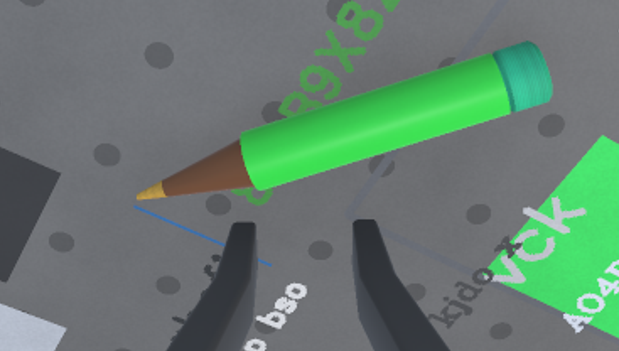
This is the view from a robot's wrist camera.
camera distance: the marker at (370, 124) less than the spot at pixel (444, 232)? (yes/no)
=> yes
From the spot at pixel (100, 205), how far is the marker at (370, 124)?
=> 67 millimetres
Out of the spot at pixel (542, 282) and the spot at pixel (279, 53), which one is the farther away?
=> the spot at pixel (542, 282)
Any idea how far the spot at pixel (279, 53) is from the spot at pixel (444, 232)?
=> 61 millimetres
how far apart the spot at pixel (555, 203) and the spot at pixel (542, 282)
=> 24 millimetres
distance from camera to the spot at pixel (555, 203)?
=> 160 millimetres
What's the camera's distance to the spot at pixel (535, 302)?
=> 177 millimetres
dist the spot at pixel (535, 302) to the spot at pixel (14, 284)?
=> 130 millimetres
